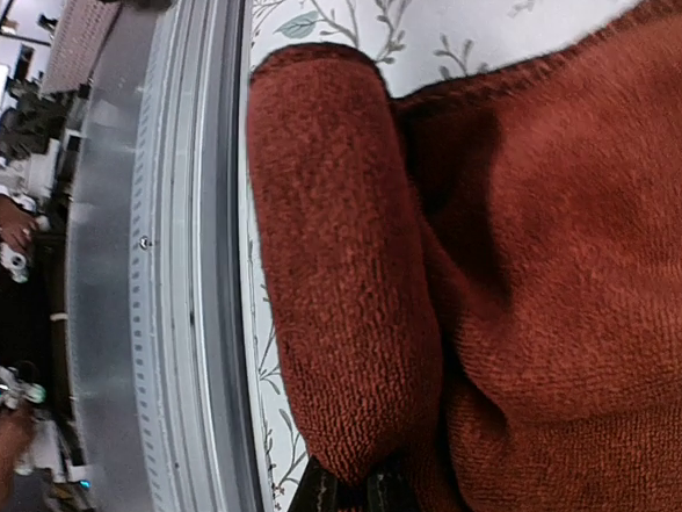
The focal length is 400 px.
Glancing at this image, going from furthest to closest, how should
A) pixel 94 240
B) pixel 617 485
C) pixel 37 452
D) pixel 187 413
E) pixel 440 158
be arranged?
pixel 37 452 > pixel 94 240 > pixel 187 413 > pixel 440 158 > pixel 617 485

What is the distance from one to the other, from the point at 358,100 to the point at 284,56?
0.022 m

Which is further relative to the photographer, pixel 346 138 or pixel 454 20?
pixel 454 20

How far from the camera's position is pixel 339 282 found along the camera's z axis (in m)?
0.079

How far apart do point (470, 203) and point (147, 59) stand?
380mm

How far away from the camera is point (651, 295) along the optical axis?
0.062 m

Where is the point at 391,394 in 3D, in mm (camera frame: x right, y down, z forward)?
(10, 28, 76)

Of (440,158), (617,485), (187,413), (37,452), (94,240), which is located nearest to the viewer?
(617,485)

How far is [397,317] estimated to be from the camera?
0.078m

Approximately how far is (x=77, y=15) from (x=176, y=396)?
2.289 ft

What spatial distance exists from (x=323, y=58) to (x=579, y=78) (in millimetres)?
61

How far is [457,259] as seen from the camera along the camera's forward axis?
9.7 cm

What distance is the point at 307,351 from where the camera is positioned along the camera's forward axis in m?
0.082

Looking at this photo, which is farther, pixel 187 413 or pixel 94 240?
pixel 94 240

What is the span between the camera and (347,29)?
0.470 ft

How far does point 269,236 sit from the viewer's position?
0.087m

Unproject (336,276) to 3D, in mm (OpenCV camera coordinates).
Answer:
(-1, 4, 80)

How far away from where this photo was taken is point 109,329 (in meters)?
0.337

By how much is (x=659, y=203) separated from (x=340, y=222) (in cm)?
6.8

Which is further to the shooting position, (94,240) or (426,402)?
(94,240)

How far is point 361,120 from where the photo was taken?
82 millimetres

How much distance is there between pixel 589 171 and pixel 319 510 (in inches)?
3.51

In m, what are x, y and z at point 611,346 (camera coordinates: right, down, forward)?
(0.054, 0.018, 0.064)
